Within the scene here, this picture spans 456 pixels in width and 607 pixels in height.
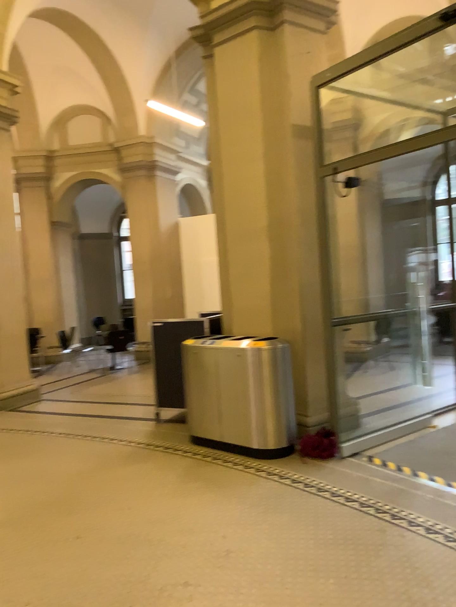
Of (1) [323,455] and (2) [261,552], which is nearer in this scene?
(2) [261,552]

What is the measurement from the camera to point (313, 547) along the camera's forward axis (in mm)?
2883

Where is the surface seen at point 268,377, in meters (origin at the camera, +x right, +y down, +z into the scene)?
(0.34, 0.65, 4.37)

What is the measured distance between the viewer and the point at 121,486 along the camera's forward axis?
3961 millimetres

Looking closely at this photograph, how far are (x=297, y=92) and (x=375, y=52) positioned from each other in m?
1.06

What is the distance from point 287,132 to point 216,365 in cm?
231

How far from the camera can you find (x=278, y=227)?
4945mm

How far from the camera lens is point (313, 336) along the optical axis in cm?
471

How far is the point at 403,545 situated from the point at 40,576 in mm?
2031

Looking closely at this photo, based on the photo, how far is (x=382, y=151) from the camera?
3.91m

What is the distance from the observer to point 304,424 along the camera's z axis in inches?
189

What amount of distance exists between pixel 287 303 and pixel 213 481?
1.87 metres

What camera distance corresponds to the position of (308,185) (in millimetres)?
4742

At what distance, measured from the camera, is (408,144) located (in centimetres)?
376

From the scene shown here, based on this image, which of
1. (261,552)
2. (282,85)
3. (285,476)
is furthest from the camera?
(282,85)

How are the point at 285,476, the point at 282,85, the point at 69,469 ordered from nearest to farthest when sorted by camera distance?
the point at 285,476
the point at 69,469
the point at 282,85

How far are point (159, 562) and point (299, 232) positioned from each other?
3.11 meters

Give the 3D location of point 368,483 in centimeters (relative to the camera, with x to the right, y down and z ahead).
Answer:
(101, 133, 369)

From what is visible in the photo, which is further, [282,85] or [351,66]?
[282,85]

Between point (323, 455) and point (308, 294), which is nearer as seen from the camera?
point (323, 455)

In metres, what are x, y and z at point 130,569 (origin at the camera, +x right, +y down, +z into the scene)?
(-0.54, 1.48, 2.81)

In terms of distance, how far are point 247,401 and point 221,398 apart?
1.05ft

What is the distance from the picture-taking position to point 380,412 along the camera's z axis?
4.91m
